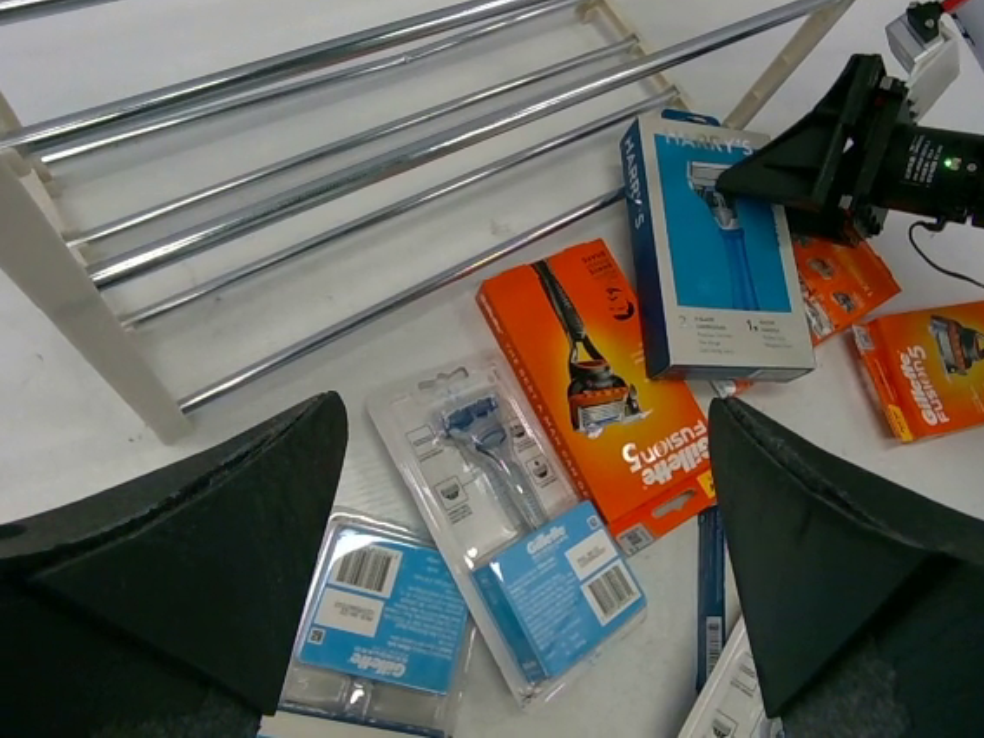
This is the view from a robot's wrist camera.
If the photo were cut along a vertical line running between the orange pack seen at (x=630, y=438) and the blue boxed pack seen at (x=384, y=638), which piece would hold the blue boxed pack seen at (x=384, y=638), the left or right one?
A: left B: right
A
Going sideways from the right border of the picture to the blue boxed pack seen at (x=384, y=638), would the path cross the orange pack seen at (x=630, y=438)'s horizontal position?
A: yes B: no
A
